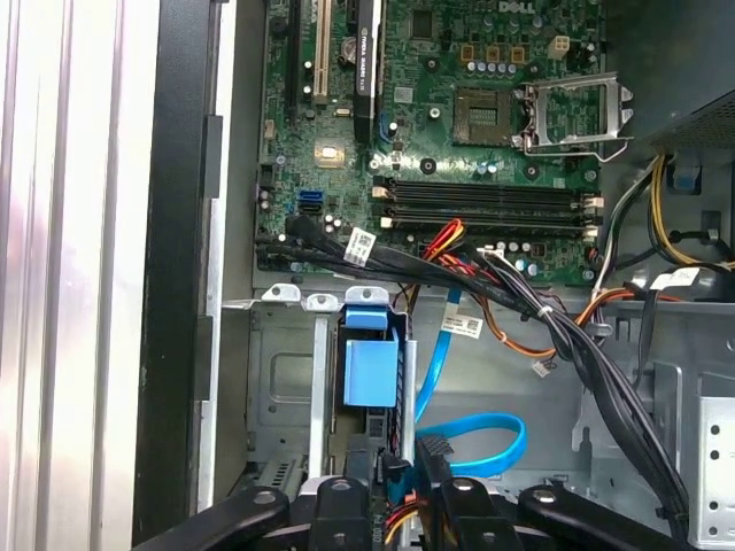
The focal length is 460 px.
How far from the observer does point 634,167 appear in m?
0.338

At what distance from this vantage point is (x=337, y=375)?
188 millimetres

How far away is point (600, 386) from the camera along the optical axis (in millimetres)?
233

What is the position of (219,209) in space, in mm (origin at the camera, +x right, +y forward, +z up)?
(-55, 173, 27)

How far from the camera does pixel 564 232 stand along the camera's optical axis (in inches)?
12.19

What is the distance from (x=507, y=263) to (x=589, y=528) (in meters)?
0.201

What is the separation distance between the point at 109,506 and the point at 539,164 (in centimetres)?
40.5

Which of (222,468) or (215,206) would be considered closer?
(215,206)

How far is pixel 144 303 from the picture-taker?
0.165 m

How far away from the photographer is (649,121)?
28.5cm

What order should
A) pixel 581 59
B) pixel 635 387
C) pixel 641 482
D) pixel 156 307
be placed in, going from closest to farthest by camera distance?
pixel 156 307 → pixel 635 387 → pixel 641 482 → pixel 581 59

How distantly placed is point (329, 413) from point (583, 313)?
0.204 m

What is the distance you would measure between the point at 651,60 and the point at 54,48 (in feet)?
1.386

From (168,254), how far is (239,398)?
0.167 meters

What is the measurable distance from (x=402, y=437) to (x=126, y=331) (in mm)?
244

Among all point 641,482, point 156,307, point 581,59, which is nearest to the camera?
point 156,307

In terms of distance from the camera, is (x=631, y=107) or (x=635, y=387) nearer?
(x=635, y=387)

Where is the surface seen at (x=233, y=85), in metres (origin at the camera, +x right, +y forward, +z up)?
(-0.052, 0.178, 0.077)

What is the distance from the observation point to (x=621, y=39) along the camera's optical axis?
12.54 inches

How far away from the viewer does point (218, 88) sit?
6.84 inches

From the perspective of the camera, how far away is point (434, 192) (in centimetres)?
31.9

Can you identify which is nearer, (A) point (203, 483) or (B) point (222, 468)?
(A) point (203, 483)

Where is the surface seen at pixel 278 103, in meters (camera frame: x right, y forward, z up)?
(-0.062, 0.327, 0.127)
